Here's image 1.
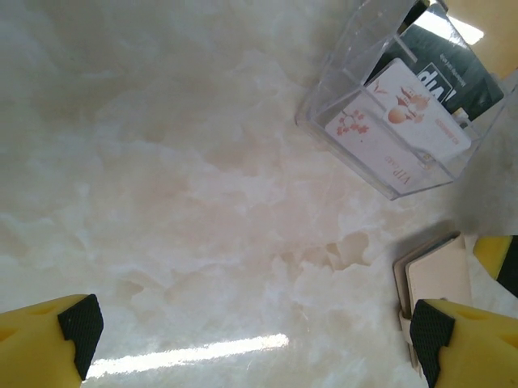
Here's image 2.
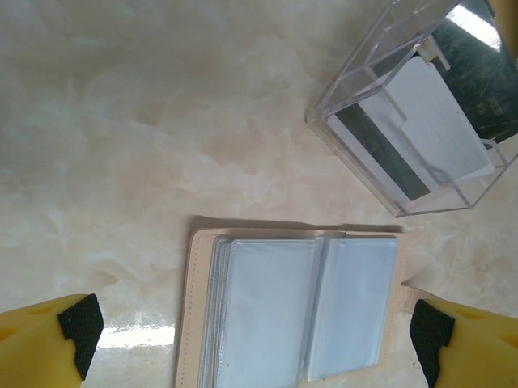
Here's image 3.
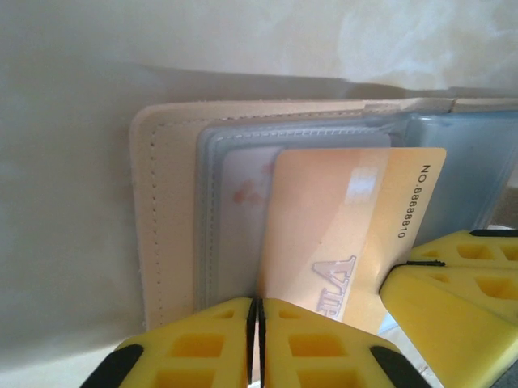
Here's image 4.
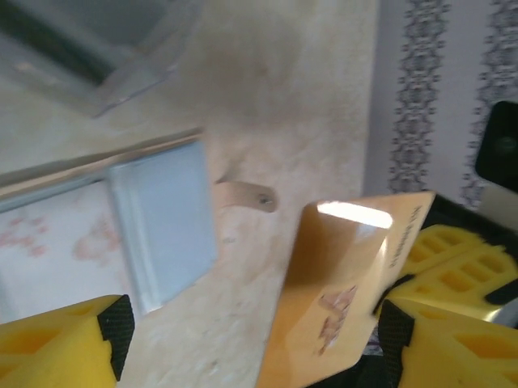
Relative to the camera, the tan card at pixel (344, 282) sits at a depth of 10.4 centimeters.
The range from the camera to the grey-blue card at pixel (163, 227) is 19.5 centimeters.
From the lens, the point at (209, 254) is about 24.1 centimeters away.
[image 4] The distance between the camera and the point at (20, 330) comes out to 6.9 centimeters.
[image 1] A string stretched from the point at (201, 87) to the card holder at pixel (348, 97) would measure 8.4 centimeters.
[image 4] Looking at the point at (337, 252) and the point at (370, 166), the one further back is the point at (370, 166).
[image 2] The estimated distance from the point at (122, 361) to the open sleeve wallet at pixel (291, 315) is 9.9 centimeters.
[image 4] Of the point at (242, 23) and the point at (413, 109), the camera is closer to the point at (242, 23).
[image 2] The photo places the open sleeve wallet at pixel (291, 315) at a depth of 19.8 centimeters.
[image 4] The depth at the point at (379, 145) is 66.1 centimeters.
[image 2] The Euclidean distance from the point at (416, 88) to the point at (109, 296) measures 18.6 centimeters.
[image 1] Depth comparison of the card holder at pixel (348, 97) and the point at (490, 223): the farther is the point at (490, 223).
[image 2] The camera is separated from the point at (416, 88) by 16.2 centimeters.
